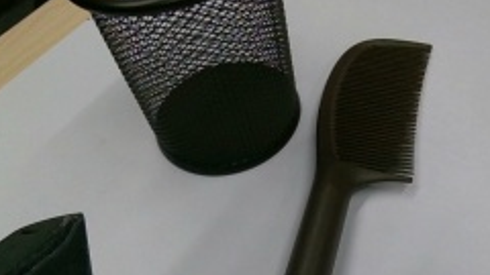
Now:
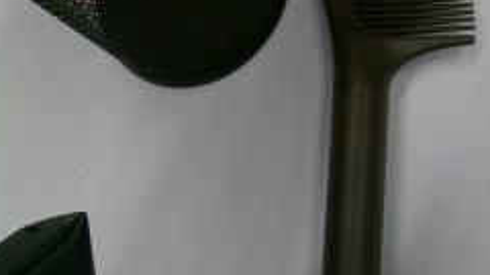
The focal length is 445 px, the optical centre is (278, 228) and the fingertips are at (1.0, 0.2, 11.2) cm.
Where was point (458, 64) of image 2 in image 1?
[401, 196]
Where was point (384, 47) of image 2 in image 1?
[351, 171]
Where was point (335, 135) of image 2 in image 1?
[306, 216]
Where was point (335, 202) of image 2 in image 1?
[295, 258]
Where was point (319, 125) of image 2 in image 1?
[295, 217]
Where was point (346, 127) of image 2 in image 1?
[314, 211]
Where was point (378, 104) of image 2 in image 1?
[341, 202]
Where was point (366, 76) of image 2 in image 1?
[336, 183]
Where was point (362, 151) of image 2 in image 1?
[322, 229]
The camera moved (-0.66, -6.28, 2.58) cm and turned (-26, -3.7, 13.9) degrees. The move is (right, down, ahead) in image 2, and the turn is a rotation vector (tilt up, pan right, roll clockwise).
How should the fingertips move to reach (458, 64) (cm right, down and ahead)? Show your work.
Same point in image 1: (401, 196)
Lens distortion: small
Corrected for the turn = (401, 196) rotated by (26, 3.7, -13.9) degrees = (416, -73)
Disparity in y = -73 - 64 = -137 px
Pixels from centre = -73 - 228 = -301 px
Depth = (focal length * move down - pixels from centre * move ahead) / disparity = (445 * (-6.28) - (-301) * 2.58) / (-137) = (-2794.6 - (-776.58)) / (-137) = -2018.02 / (-137) = 14.7 cm
Right of the camera = (x - centre x) * depth / focal length = (458 - 278) * 14.7 / 445 = 5.9 cm
Down from the camera = (y - centre y) * depth / focal length = (64 - 228) * 14.7 / 445 = -5.4 cm
Offset = (right, down, depth) - fingertips = (5.9, -5.4, 14.7) - (1.0, 0.2, 11.2) = (4.9, -5.6, 3.5) cm
Between the fingers? no
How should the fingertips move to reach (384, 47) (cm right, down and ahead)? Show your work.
Same point in image 1: (351, 171)
Lens distortion: small
Corrected for the turn = (351, 171) rotated by (26, 3.7, -13.9) degrees = (351, -90)
Disparity in y = -90 - 47 = -137 px
Pixels from centre = -90 - 228 = -318 px
Depth = (focal length * move down - pixels from centre * move ahead) / disparity = (445 * (-6.28) - (-318) * 2.58) / (-137) = (-2794.6 - (-820.44)) / (-137) = -1974.16 / (-137) = 14.4 cm
Right of the camera = (x - centre x) * depth / focal length = (384 - 278) * 14.4 / 445 = 3.4 cm
Down from the camera = (y - centre y) * depth / focal length = (47 - 228) * 14.4 / 445 = -5.9 cm
Offset = (right, down, depth) - fingertips = (3.4, -5.9, 14.4) - (1.0, 0.2, 11.2) = (2.4, -6.1, 3.2) cm
Between the fingers? no
